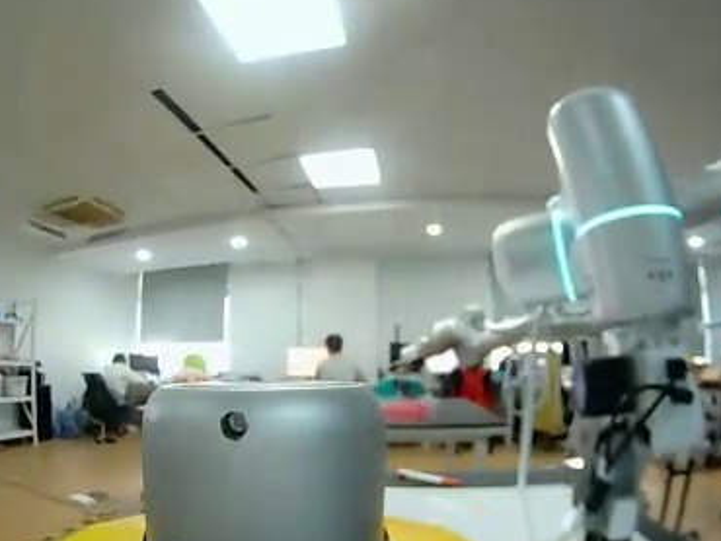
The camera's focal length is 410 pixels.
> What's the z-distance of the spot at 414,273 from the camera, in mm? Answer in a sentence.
Measured from the camera, the spot at 414,273 is 5234 millimetres away.
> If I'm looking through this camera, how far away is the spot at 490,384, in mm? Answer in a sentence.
The estimated depth of the spot at 490,384 from the camera is 4150 millimetres.
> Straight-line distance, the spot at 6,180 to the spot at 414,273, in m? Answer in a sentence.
Taking depth into account, the spot at 6,180 and the spot at 414,273 are 4.639 metres apart.
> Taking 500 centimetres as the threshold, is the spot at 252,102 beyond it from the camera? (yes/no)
no
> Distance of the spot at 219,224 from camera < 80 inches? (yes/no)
no
